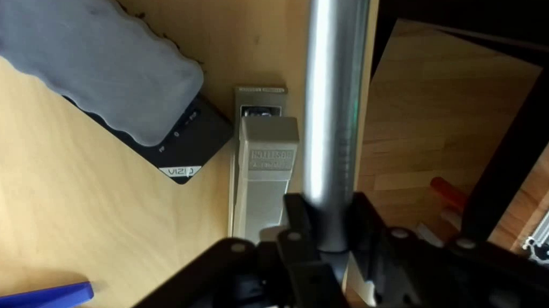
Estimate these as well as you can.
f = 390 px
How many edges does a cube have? A cube has 12 edges.
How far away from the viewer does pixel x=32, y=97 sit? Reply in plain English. It's 249 mm away.
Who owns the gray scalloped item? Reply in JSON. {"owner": null, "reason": "can't tell from the photo"}
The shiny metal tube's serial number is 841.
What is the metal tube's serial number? 841
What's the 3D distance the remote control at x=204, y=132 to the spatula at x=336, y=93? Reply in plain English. Around 123 mm, point to point.
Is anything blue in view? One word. Yes
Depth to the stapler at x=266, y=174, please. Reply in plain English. Looks like 234 mm.
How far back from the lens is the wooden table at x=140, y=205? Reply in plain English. The wooden table at x=140, y=205 sits about 290 mm away.
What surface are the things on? A light wooden surface
